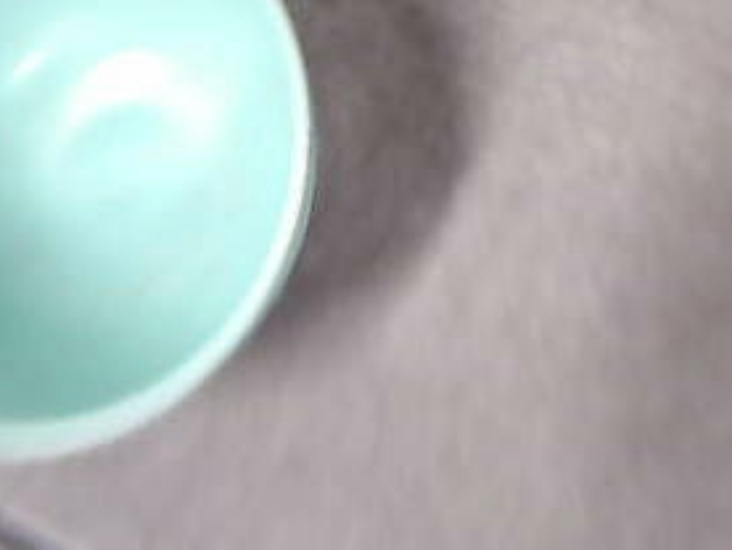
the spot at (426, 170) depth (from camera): 27.3 cm
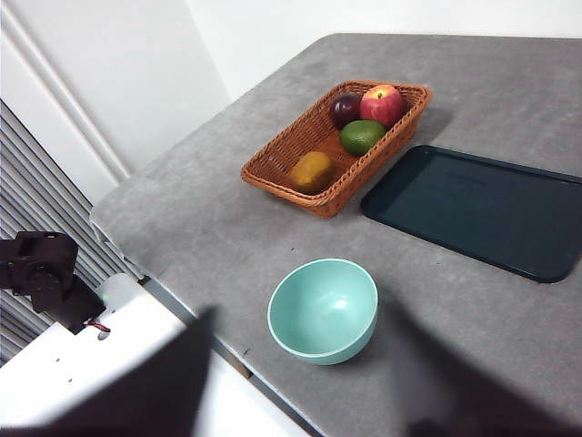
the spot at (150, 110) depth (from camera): 153.0 cm
